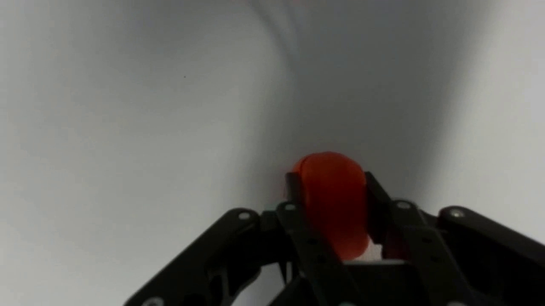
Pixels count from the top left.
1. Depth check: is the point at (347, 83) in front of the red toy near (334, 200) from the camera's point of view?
No
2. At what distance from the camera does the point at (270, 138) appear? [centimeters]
19.4cm
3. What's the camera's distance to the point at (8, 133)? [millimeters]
186mm
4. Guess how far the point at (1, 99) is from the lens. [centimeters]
18.6cm
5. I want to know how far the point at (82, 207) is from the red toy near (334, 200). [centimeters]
15.1cm
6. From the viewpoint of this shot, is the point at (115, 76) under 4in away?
No
